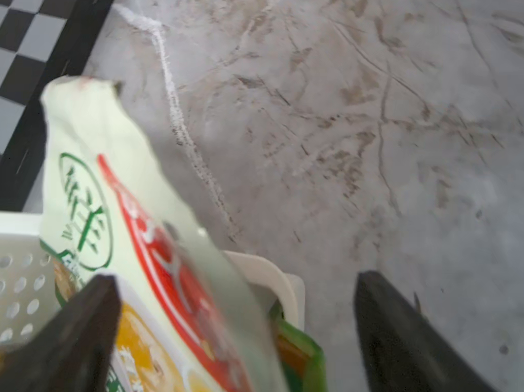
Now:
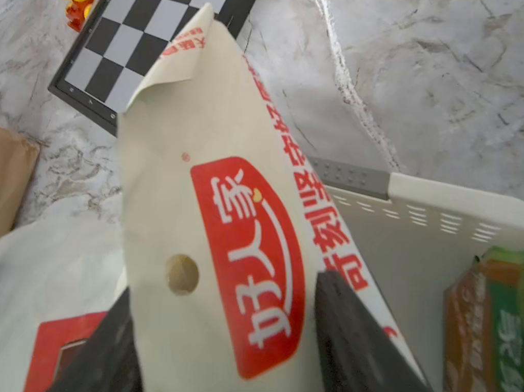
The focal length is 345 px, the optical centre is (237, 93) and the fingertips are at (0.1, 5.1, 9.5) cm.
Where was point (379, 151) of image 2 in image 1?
[207, 192]
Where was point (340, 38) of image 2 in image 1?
[174, 77]
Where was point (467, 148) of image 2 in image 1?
[278, 180]
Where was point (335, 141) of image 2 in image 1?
[170, 184]
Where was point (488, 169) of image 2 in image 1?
[294, 199]
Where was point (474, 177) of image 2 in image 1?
[282, 209]
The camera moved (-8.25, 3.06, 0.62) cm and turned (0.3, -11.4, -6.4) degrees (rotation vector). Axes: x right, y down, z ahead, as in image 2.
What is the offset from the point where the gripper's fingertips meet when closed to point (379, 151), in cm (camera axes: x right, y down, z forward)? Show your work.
Match in image 1: (207, 192)
Lens distortion: small
Without the rotation = (207, 192) rotated by (-0.3, 11.4, 6.4) degrees = (265, 194)
Parallax in x = 265 − 379 = -114 px
Pixels from centre = 265 − 237 = 28 px
Depth = (focal length × move right − pixels from centre × move ahead) / parallax = (345 × (-8.25) − 28 × 0.62) / (-114) = (-2846.25 − 17.36) / (-114) = -2863.61 / (-114) = 25.1 cm
Right of the camera ≈ 10.3 cm
Down from the camera ≈ 3.9 cm
From the fingertips = (right, down, depth) − fingertips = (10.3, 3.9, 25.1) − (0.1, 5.1, 9.5) = (10.2, -1.2, 15.6) cm
Between the fingers? no
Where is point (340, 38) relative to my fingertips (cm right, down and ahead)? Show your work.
Match in image 1: (174, 77)
Lens distortion: small
Without the rotation = (174, 77) rotated by (-0.3, 11.4, 6.4) degrees = (245, 76)
Parallax in x = 245 − 340 = -95 px
Pixels from centre = 245 − 237 = 8 px
Depth = (focal length × move right − pixels from centre × move ahead) / parallax = (345 × (-8.25) − 8 × 0.62) / (-95) = (-2846.25 − 4.96) / (-95) = -2851.21 / (-95) = 30.0 cm
Right of the camera ≈ 8.9 cm
Down from the camera ≈ -4.5 cm
From the fingertips = (right, down, depth) − fingertips = (8.9, -4.5, 30.0) − (0.1, 5.1, 9.5) = (8.8, -9.6, 20.5) cm
Between the fingers? no
